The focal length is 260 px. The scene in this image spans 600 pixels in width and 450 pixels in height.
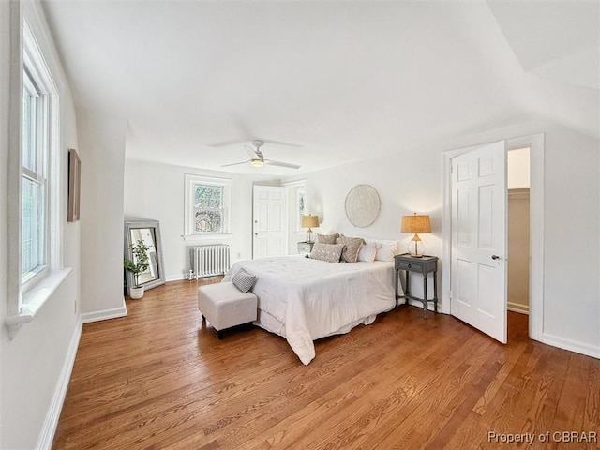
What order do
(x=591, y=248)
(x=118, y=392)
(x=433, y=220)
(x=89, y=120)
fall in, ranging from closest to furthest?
(x=118, y=392), (x=591, y=248), (x=89, y=120), (x=433, y=220)

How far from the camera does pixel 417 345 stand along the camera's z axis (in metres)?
2.63

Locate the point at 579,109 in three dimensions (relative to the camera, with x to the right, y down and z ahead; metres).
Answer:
(2.08, -0.86, 1.96)

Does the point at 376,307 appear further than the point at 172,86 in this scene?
Yes

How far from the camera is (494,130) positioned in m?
3.08

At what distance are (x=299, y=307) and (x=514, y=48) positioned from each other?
2387 mm

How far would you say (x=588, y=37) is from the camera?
3.92 feet

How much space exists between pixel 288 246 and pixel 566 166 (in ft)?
16.7

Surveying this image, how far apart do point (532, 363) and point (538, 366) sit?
0.15ft

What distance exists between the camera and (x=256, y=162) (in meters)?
3.53

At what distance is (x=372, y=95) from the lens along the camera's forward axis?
7.48 ft

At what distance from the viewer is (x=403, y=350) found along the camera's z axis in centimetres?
254

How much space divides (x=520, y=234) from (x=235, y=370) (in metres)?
4.00

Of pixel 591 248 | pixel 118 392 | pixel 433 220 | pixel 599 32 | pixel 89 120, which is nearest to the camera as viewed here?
pixel 599 32

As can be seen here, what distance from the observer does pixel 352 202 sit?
4.77 m

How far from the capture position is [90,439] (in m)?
1.50

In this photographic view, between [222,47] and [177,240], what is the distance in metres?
4.48

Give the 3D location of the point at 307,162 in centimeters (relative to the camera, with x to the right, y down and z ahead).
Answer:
(13, -115, 488)

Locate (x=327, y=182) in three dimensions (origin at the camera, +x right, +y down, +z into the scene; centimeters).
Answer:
(56, -86, 531)

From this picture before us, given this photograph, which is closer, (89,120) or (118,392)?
(118,392)

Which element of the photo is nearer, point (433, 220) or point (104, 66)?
point (104, 66)

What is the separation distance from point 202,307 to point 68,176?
1.80m

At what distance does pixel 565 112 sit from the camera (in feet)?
7.02
